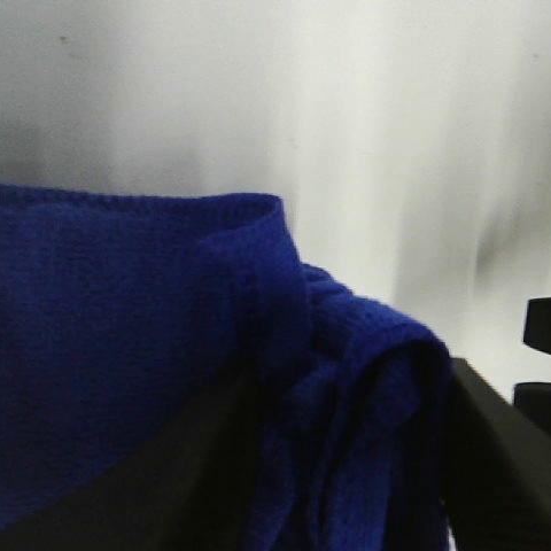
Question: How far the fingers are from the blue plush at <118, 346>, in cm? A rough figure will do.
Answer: 5

